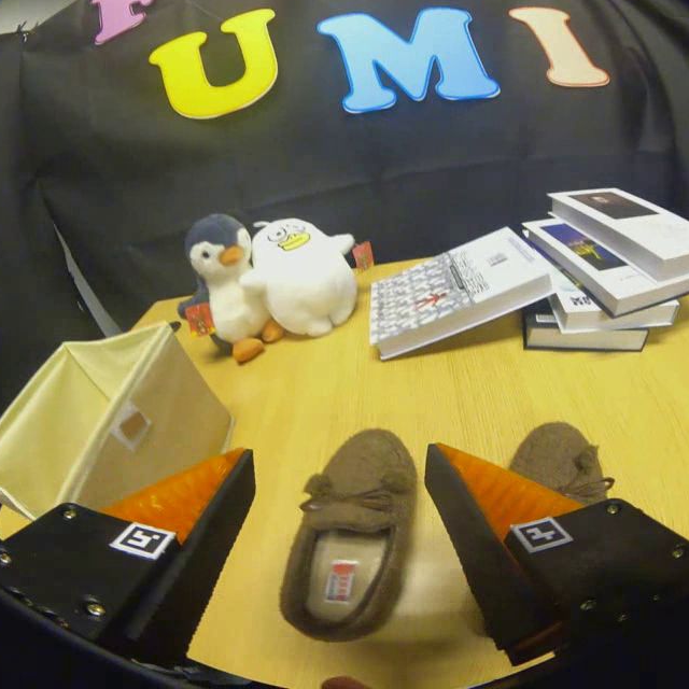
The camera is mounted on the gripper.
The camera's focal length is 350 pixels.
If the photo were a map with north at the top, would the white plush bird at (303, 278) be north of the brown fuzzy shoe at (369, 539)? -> yes
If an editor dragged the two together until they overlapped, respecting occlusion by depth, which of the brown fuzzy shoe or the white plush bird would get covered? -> the white plush bird
